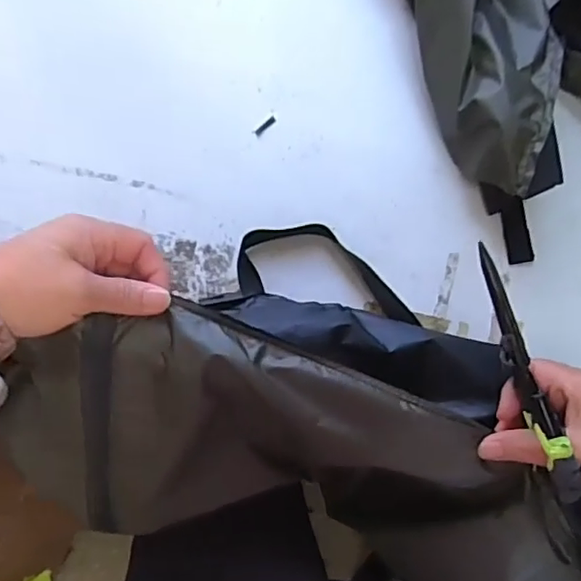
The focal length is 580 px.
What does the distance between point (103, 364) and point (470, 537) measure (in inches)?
11.38

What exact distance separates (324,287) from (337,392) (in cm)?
12.1

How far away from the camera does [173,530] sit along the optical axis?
21.03 inches

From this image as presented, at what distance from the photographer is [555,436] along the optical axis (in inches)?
12.88

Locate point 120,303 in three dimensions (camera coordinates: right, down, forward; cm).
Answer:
(-10.2, 1.4, 36.5)

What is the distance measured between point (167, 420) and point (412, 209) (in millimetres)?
253

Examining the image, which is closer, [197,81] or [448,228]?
[448,228]

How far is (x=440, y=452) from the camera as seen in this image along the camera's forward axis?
378 millimetres

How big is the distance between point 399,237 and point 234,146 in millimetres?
151

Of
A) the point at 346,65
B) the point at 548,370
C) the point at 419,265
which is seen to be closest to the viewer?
the point at 548,370

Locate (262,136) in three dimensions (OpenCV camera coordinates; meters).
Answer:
(-0.020, -0.112, 0.509)

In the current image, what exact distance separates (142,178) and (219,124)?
7.5cm

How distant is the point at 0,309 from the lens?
1.061 feet

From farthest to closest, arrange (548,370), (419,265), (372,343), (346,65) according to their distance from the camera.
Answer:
(346,65)
(419,265)
(372,343)
(548,370)

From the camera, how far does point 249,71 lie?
525mm

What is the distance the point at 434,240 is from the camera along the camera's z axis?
1.567 ft

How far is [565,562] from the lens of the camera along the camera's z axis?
1.266 feet

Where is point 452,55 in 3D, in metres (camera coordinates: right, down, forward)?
(0.120, -0.159, 0.466)

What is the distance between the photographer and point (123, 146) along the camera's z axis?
1.677 feet

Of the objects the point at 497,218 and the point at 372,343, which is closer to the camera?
the point at 372,343

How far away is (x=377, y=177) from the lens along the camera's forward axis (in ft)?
1.618

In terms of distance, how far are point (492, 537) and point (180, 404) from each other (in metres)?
0.246

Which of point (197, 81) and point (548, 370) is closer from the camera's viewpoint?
point (548, 370)
